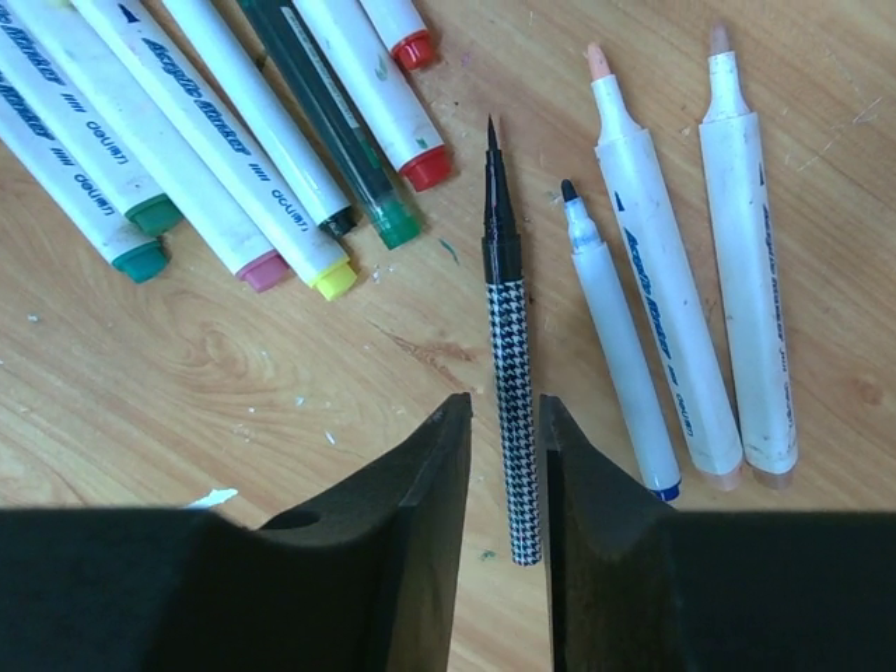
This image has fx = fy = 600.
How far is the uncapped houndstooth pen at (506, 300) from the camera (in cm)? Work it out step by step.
Physical span ≈ 12.2 cm
Opposite edges: (489, 116), (531, 564)
Span in pixels = √((531 − 489)² + (564 − 116)²) = 450 px
Depth = focal length × physical span / span in pixels = 600 × 12.2 / 450 = 16.3 cm
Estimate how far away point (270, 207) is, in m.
0.147
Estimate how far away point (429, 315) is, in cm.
16.1
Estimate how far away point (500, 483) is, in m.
0.175
